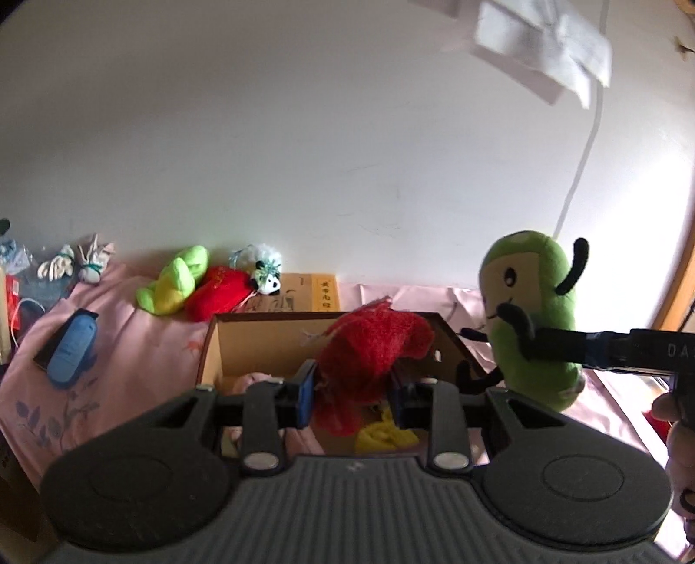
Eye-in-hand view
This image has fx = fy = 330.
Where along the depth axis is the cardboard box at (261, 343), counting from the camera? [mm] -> That's 421 mm.
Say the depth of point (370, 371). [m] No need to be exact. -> Around 0.13 m.
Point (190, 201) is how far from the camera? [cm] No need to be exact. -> It's about 61 cm away.
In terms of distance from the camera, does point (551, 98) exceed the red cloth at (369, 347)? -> Yep
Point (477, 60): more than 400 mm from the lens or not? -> Yep
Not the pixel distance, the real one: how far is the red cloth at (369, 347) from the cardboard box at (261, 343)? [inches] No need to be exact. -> About 13 in.
